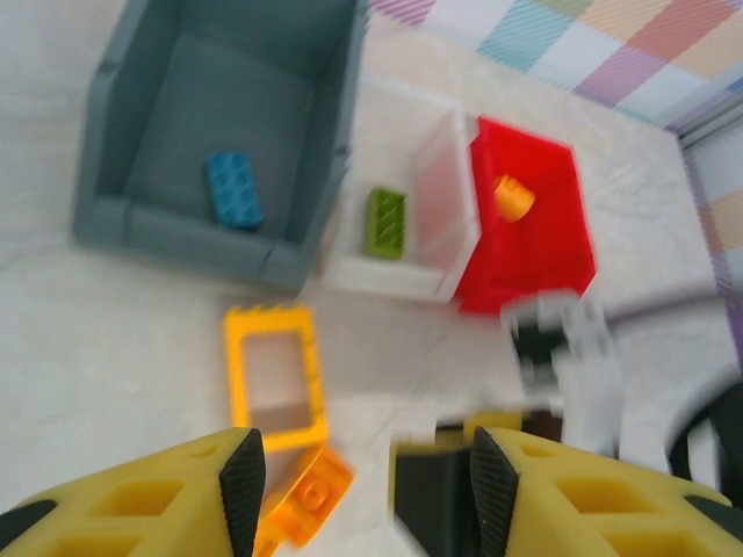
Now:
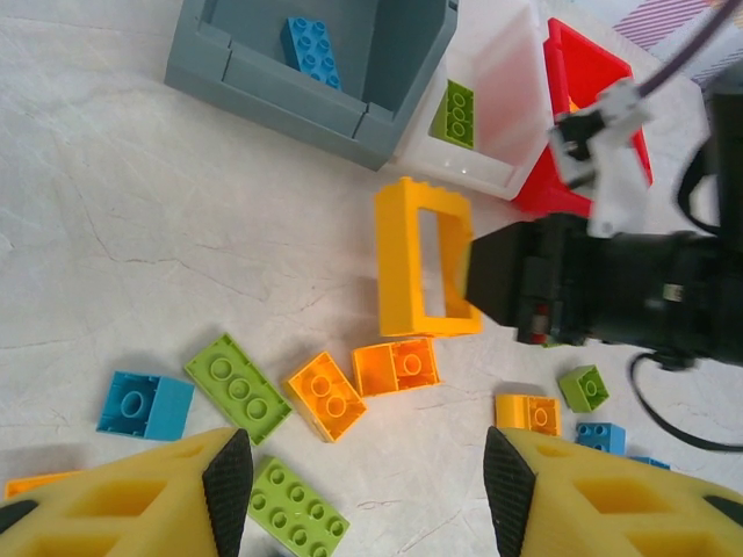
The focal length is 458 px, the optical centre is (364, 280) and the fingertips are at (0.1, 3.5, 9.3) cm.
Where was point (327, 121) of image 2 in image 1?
[234, 264]
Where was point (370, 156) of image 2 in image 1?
[281, 288]
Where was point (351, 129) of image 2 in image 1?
[257, 268]
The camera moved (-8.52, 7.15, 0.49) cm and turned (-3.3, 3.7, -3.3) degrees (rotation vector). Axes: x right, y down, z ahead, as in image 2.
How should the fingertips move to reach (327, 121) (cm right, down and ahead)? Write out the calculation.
Match in image 1: (234, 264)
Lens distortion: small
With the camera's turn undone = (234, 264) rotated by (3.3, -3.7, 3.3) degrees = (203, 228)
Disparity in x = 203 − 327 = -124 px
Pixels from centre = 203 − 364 = -161 px
Depth = (focal length × move right − pixels from centre × move ahead) / disparity = (458 × (-8.52) − (-161) × 0.49) / (-124) = (-3902.16 − (-78.89)) / (-124) = -3823.27 / (-124) = 30.8 cm
Right of the camera = (x − centre x) × depth / focal length = (327 − 364) × 30.8 / 458 = -2.5 cm
Down from the camera = (y − centre y) × depth / focal length = (121 − 280) × 30.8 / 458 = -10.7 cm
Offset = (right, down, depth) − fingertips = (-2.5, -10.7, 30.8) − (0.1, 3.5, 9.3) = (-2.6, -14.2, 21.5) cm
Would closing now pinch that exact spot? no
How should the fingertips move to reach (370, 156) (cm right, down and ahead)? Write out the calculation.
Match in image 1: (281, 288)
Lens distortion: small
With the camera's turn undone = (281, 288) rotated by (3.3, -3.7, 3.3) degrees = (250, 256)
Disparity in x = 250 − 370 = -120 px
Pixels from centre = 250 − 364 = -114 px
Depth = (focal length × move right − pixels from centre × move ahead) / disparity = (458 × (-8.52) − (-114) × 0.49) / (-120) = (-3902.16 − (-55.86)) / (-120) = -3846.3 / (-120) = 32.1 cm
Right of the camera = (x − centre x) × depth / focal length = (370 − 364) × 32.1 / 458 = 0.4 cm
Down from the camera = (y − centre y) × depth / focal length = (156 − 280) × 32.1 / 458 = -8.7 cm
Offset = (right, down, depth) − fingertips = (0.4, -8.7, 32.1) − (0.1, 3.5, 9.3) = (0.3, -12.2, 22.8) cm
Would closing now pinch that exact spot? no
